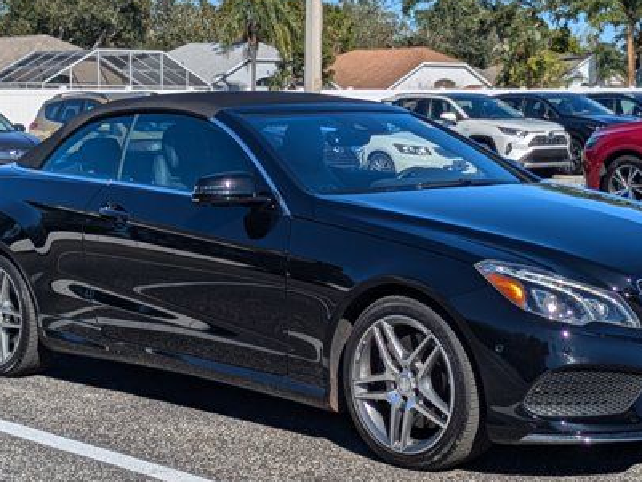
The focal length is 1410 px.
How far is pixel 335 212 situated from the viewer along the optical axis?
5.91 metres

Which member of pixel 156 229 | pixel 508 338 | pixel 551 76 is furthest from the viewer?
pixel 551 76

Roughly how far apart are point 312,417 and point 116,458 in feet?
3.60

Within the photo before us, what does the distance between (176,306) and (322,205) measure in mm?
961

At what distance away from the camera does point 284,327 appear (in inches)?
236

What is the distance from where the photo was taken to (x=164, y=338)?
659cm

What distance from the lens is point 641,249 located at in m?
5.55

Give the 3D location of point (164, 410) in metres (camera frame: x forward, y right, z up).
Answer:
(6.81, -0.76, -0.82)

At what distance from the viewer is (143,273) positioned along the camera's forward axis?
667 cm

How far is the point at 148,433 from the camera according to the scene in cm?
635

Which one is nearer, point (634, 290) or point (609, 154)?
point (634, 290)

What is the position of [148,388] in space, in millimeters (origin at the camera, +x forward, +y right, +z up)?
(7346, -899, -765)

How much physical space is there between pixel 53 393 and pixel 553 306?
304 centimetres

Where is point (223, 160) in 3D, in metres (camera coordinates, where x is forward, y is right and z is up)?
(6.54, -0.45, 0.37)

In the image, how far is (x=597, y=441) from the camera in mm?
5225

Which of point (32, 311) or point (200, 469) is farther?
point (32, 311)

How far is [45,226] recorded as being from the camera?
7.26 meters

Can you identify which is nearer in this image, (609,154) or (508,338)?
(508,338)

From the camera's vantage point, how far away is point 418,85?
2958 inches

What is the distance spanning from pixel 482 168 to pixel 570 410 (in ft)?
6.49

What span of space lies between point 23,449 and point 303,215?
5.17 feet

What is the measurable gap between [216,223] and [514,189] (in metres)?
1.39

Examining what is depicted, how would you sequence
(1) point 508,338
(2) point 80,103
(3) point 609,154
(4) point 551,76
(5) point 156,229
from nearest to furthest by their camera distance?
(1) point 508,338
(5) point 156,229
(3) point 609,154
(2) point 80,103
(4) point 551,76
